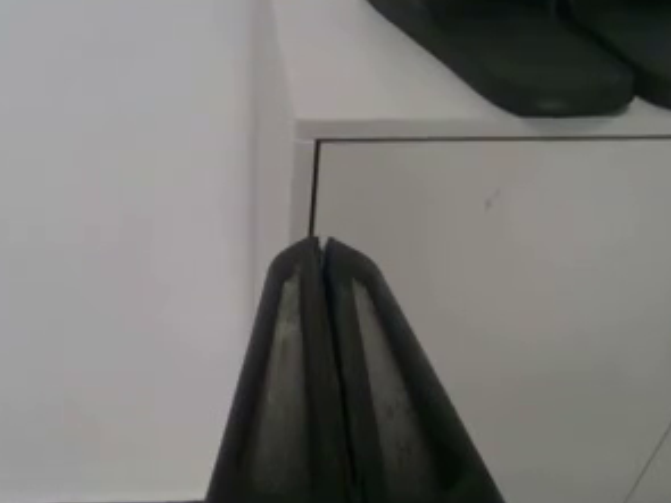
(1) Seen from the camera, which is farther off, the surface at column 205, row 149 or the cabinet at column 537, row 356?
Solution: The surface at column 205, row 149
